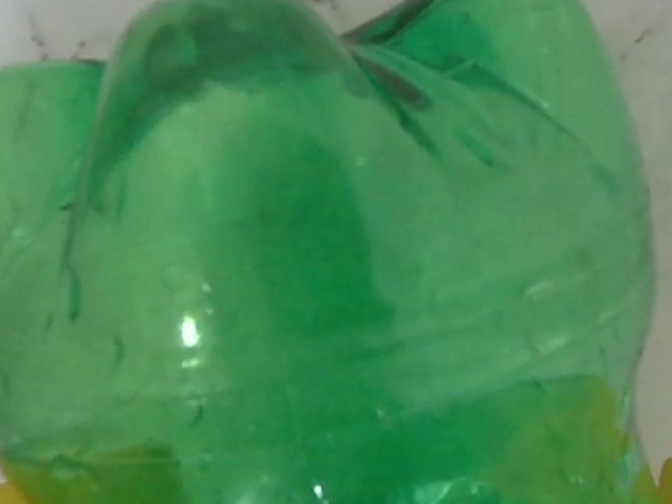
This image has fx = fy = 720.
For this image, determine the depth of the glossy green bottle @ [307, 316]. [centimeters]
6.4

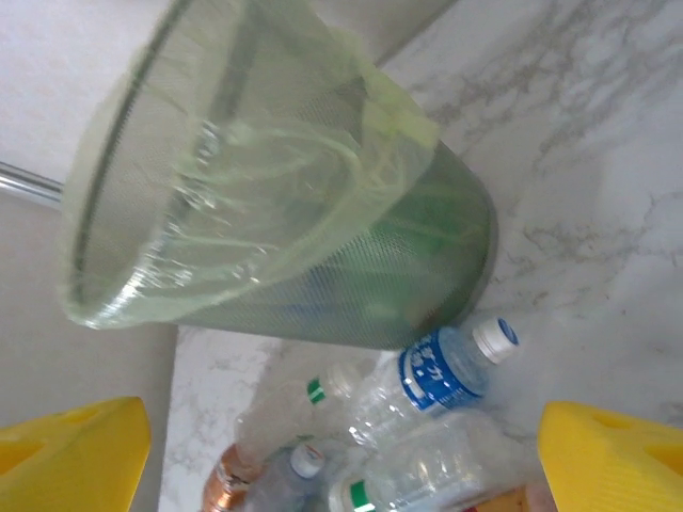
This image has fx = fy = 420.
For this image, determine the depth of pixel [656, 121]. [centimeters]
31.4

